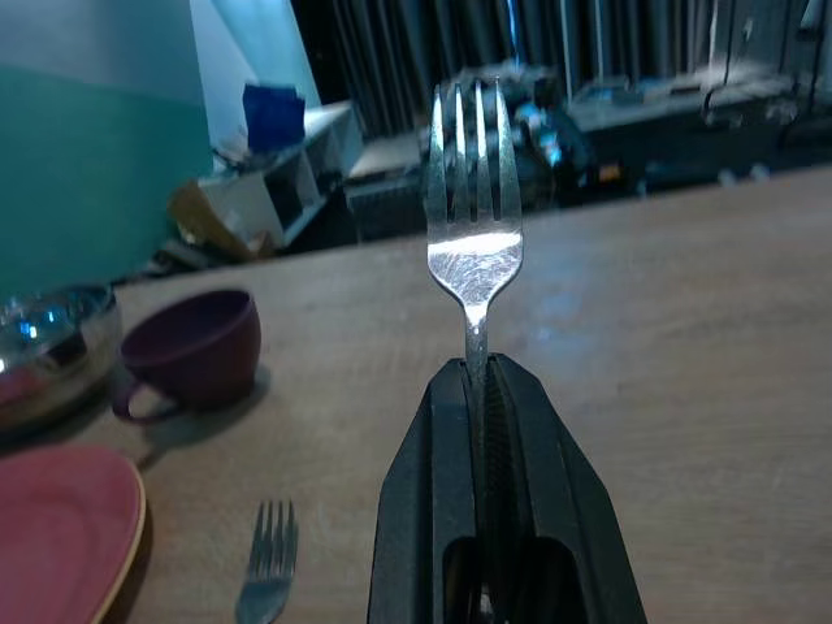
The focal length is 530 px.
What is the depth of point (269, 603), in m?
0.216
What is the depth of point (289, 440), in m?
0.309
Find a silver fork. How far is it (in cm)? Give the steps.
Pixel: (475, 246)
Opposite edges: (427, 262), (521, 258)
Apparent size = √((521 − 427)² + (262 − 258)²) = 94 px
True size ≈ 2.3 cm
Distance = focal length × true size / apparent size = 530 × 2.3 / 94 = 13.0 cm
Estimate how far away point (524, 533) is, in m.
0.067
